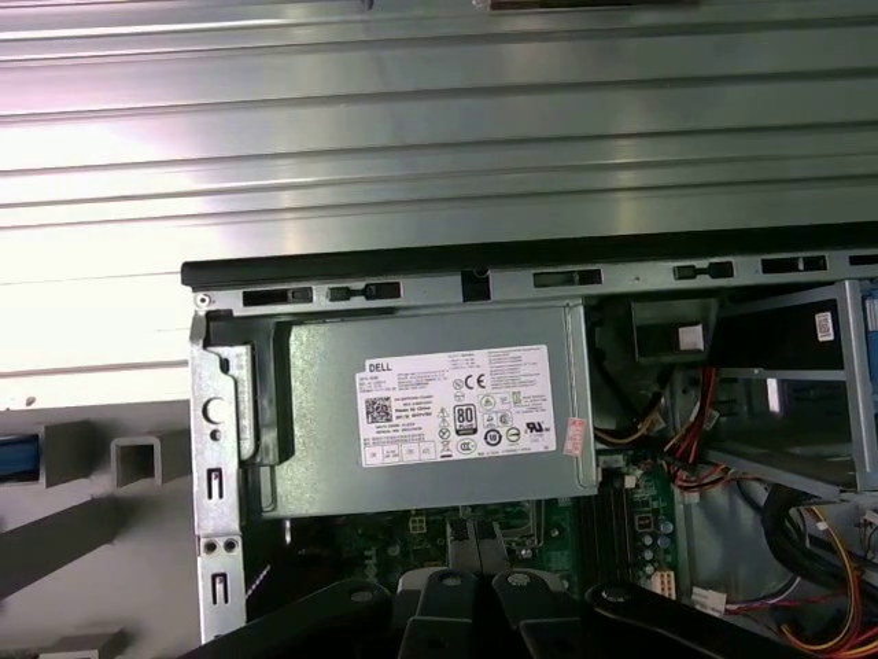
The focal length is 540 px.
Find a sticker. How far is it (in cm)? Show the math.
Pixel: (476, 404)
Edges: (358, 414), (551, 398)
Span in the image = sqrt((551 - 358)**2 + (414 - 398)**2) = 194 px
Actual span ~ 7.7 cm
Depth = focal length * actual span / span in the image = 540 * 7.7 / 194 = 21.4 cm
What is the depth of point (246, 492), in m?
0.205
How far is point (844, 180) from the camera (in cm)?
38.9
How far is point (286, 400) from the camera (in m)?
0.210
